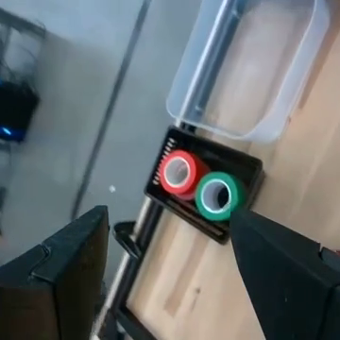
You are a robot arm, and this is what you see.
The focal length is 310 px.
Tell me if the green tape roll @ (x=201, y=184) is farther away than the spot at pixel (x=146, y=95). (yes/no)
no

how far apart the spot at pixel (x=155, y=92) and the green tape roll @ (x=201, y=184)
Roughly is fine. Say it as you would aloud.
one hundred forty-three centimetres

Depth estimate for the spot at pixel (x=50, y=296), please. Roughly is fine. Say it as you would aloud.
six centimetres

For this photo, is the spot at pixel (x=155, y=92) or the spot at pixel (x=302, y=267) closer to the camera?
the spot at pixel (x=302, y=267)

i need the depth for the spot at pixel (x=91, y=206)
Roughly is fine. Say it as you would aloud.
two hundred four centimetres

